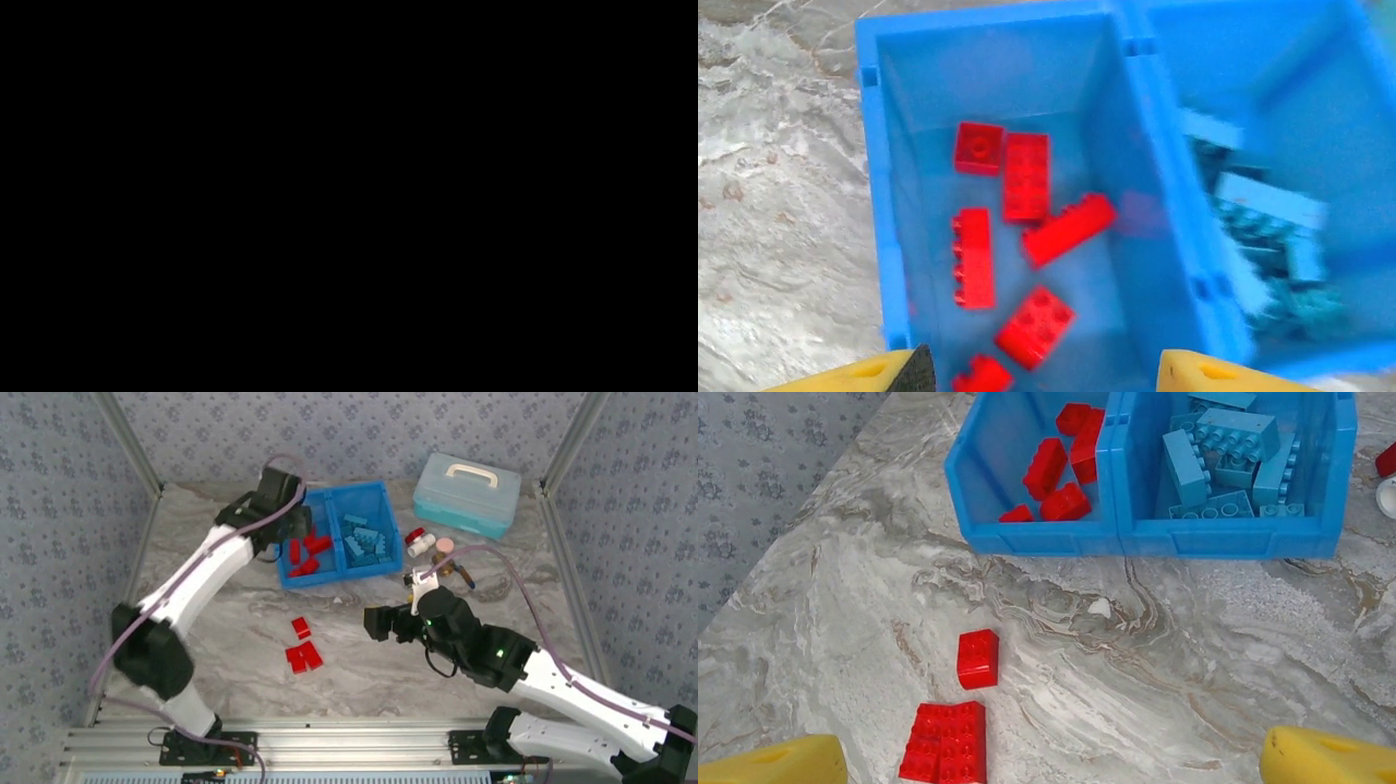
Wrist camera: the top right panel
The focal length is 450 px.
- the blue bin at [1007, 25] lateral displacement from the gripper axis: Left 0.02 metres.
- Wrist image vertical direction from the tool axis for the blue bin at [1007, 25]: Up.
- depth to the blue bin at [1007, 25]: 0.25 metres.
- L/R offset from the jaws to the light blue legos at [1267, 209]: Right 0.14 metres.
